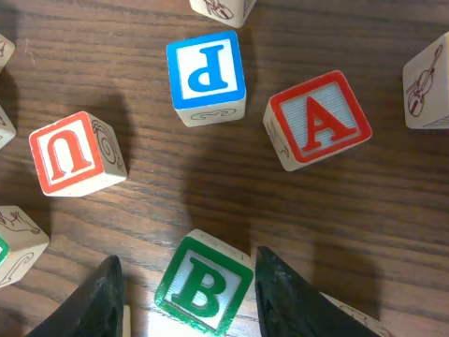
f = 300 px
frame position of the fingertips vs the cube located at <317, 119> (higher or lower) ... lower
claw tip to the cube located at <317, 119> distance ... 8 centimetres
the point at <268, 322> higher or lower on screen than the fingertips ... lower
